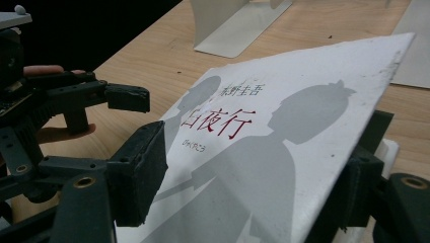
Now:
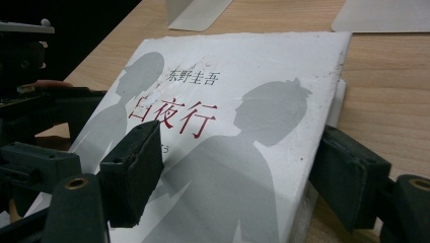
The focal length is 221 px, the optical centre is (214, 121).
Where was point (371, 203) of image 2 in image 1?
on the gripper
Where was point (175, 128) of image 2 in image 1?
moved
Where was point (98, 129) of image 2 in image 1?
hidden
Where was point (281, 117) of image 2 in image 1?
moved
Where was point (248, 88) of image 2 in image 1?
moved
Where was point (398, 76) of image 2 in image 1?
out of view
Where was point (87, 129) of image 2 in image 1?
hidden
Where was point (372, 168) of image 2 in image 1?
on the gripper
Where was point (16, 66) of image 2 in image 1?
moved
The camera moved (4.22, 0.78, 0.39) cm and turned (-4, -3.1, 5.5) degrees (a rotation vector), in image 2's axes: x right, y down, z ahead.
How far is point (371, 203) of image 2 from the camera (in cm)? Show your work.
Same point in image 1: it moves with the camera, so can't triangulate
Depth by eye ~ 6.1 cm
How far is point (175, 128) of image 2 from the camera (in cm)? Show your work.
Same point in image 1: it moved, so can't triangulate
Depth by eye ~ 11.0 cm
